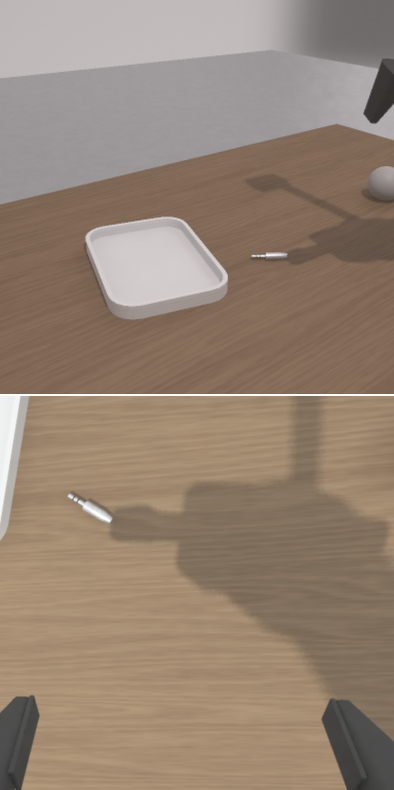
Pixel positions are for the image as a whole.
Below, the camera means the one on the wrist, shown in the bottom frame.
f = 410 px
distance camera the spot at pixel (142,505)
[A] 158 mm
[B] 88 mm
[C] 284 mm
C
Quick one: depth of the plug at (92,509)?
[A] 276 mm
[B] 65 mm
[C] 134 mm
A
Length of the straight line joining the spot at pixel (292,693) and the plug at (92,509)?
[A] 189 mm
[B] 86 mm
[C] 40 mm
A
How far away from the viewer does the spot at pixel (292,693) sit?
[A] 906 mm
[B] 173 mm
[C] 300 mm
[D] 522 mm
C
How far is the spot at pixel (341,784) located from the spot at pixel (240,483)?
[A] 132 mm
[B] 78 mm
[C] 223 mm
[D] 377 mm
C
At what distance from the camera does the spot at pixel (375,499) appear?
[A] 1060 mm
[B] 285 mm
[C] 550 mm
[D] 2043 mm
B
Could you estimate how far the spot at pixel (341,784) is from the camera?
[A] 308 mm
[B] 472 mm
A
